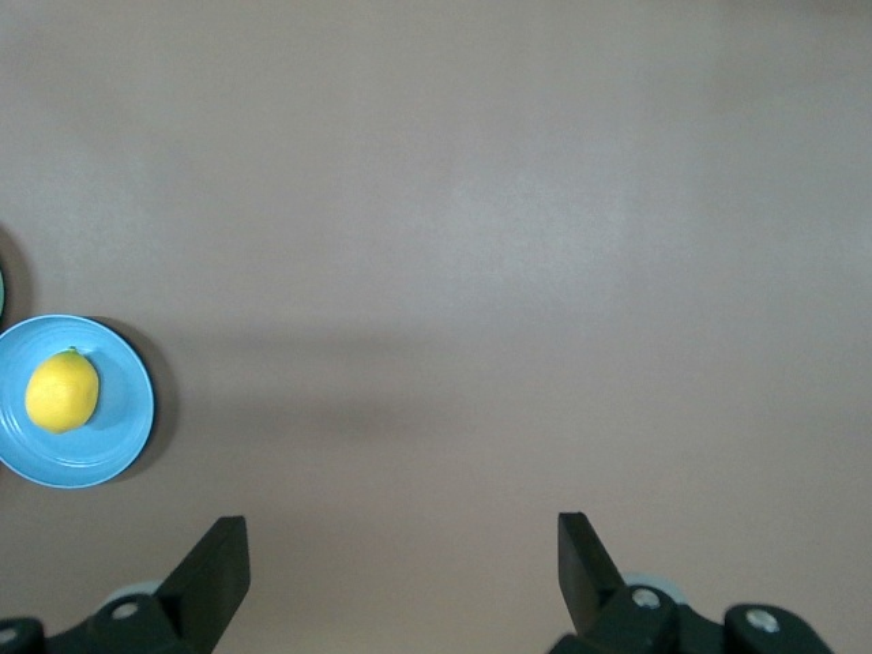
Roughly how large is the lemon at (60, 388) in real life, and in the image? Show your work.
Actual span ≈ 8.0 cm
Edges: (50, 357), (74, 428)
Span in the image = √((74 - 50)² + (428 - 357)²) = 75 px
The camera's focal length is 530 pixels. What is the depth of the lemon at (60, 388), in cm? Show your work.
Distance = focal length · actual span / span in the image = 530 · 8.0 / 75 = 56.5 cm
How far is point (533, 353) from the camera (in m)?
0.61
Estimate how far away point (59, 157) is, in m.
0.59
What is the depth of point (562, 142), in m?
0.59
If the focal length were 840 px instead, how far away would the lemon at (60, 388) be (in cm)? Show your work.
Distance = focal length · actual span / span in the image = 840 · 8.0 / 75 = 89.6 cm
